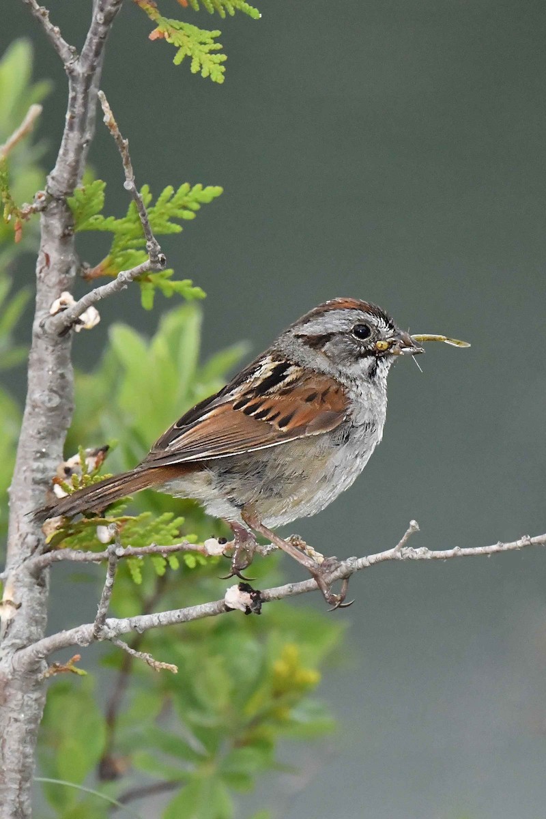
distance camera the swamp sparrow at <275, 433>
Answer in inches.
Around 19 in
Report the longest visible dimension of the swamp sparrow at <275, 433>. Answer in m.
Around 0.13 m
